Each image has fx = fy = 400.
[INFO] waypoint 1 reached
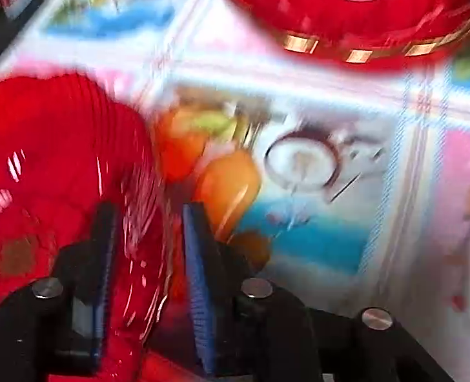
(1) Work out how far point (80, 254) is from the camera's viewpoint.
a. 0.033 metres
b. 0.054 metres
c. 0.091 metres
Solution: c.
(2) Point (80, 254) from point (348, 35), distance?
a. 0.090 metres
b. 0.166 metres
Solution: b.
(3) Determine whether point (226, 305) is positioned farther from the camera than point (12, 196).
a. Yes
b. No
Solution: b.
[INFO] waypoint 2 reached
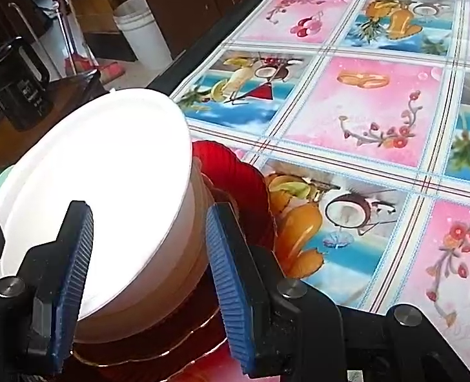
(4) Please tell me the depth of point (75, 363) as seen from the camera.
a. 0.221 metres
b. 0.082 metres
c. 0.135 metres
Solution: a.
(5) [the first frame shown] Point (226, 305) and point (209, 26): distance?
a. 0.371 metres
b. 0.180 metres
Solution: b.
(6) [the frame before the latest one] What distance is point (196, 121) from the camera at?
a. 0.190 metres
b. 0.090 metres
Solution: a.
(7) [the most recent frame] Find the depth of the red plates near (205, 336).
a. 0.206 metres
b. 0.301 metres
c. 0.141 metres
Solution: a.
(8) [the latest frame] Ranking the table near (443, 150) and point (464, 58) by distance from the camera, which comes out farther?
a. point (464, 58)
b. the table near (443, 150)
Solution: a.
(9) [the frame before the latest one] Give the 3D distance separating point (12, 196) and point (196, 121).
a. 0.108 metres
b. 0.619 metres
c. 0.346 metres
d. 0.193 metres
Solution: a.
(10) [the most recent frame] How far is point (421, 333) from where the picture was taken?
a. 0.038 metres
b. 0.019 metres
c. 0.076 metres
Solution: c.
